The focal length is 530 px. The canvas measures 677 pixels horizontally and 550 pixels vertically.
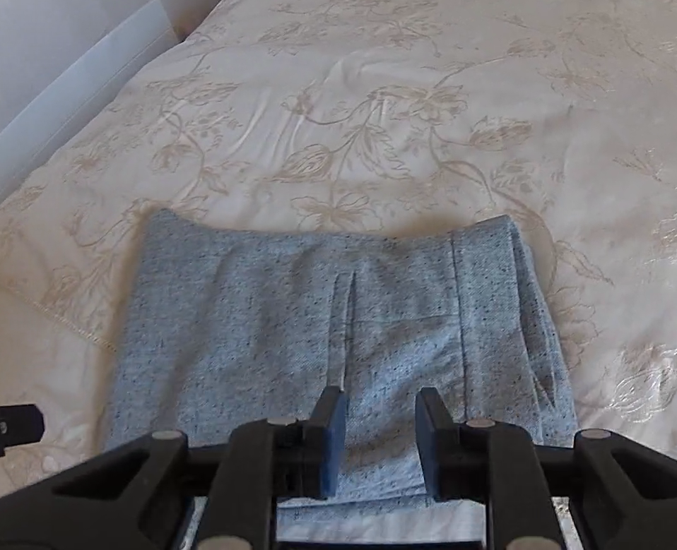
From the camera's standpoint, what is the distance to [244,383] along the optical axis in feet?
1.09

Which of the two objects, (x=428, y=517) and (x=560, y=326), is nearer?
(x=428, y=517)

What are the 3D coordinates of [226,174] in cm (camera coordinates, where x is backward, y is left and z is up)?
(-49.1, 10.8, 9.6)

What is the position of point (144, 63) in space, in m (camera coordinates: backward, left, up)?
(-1.446, 0.604, 0.644)

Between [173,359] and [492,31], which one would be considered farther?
[492,31]

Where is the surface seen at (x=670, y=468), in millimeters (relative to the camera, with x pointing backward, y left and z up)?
(-69, -54, -32)

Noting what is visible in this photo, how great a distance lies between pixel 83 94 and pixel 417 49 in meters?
1.11

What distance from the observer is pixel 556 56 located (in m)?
0.52

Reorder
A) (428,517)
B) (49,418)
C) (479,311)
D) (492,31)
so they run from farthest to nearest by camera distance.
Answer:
(492,31), (49,418), (479,311), (428,517)

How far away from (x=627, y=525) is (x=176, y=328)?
0.36 metres

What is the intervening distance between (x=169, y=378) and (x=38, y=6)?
4.070ft

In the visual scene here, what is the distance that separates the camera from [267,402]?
1.039 feet

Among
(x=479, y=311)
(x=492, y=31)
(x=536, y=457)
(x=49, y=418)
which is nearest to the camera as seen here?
(x=536, y=457)

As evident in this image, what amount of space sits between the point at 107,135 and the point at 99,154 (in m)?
0.03

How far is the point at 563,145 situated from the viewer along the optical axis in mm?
427

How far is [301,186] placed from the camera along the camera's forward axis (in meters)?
0.46

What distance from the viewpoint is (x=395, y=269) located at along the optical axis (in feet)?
1.17

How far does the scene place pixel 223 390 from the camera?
0.33 metres

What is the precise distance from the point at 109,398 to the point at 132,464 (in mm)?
304

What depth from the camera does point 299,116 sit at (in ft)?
1.72

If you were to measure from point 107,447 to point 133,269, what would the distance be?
0.17m

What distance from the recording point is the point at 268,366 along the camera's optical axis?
13.24 inches

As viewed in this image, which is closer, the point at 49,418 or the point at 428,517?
the point at 428,517
